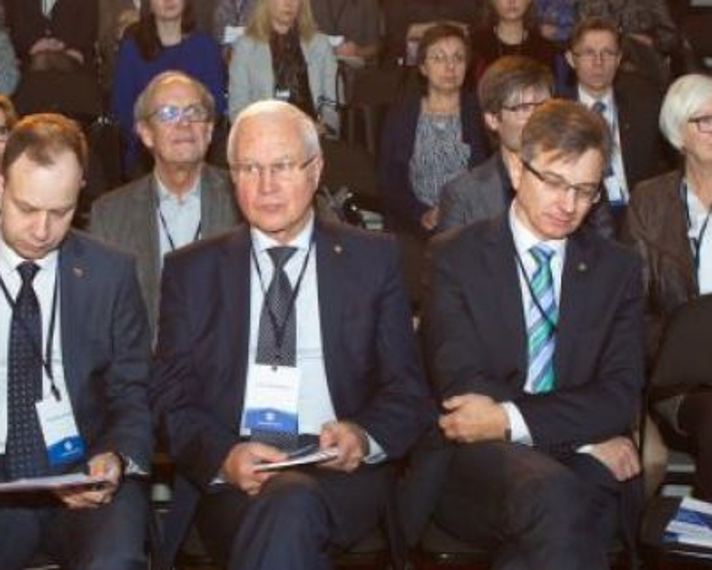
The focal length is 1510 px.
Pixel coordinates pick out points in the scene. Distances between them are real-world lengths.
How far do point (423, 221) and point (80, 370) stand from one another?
7.93 feet

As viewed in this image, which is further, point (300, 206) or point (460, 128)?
point (460, 128)

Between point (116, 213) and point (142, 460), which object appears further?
point (116, 213)

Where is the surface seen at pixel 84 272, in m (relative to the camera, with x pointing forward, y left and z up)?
(3.63, 0.65, 0.03)

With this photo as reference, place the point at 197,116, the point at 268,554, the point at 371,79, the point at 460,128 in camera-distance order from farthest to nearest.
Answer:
the point at 371,79 > the point at 460,128 > the point at 197,116 > the point at 268,554

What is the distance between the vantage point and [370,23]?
336 inches

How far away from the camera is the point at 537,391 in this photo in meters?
3.78

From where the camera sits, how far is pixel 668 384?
4040 mm

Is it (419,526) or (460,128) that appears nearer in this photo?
(419,526)

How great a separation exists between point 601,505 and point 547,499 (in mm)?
304

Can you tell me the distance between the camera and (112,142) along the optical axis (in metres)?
6.62

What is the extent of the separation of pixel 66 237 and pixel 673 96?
6.53 feet

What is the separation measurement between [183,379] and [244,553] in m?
0.56

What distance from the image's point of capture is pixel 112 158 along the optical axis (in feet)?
21.8

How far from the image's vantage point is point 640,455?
3.88 metres

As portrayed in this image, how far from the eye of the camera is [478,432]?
3.63 m

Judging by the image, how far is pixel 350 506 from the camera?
3.58 metres

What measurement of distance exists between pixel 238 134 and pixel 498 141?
1.63 metres

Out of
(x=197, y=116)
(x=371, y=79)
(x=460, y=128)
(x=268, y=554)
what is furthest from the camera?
(x=371, y=79)

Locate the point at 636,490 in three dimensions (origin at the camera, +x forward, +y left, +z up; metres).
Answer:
(3.72, -0.68, -0.50)

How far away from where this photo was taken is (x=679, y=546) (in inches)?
143

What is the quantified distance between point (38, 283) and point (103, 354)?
9.2 inches

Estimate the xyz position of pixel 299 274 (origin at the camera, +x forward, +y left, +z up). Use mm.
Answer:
(3765, 141, 27)
